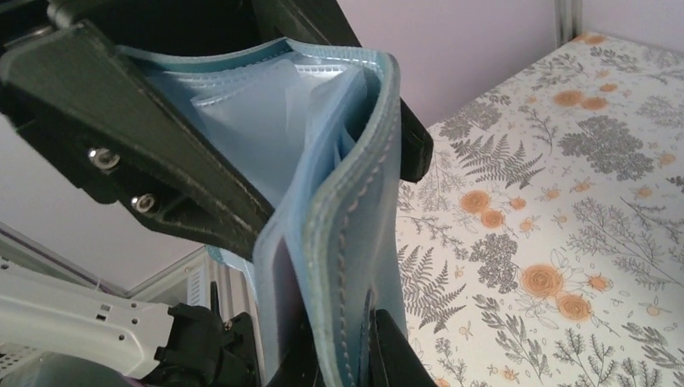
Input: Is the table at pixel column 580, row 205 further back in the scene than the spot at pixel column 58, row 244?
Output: No.
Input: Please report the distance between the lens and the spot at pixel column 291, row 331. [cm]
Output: Estimated at 6.8 cm.
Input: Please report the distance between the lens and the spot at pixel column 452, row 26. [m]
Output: 0.616 m, roughly.
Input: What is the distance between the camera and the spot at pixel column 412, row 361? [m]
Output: 0.064 m, roughly.
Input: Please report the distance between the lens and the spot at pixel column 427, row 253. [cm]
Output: It's about 49.2 cm away.
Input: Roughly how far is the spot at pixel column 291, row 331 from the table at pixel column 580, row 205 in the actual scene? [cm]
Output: They're about 48.0 cm apart.
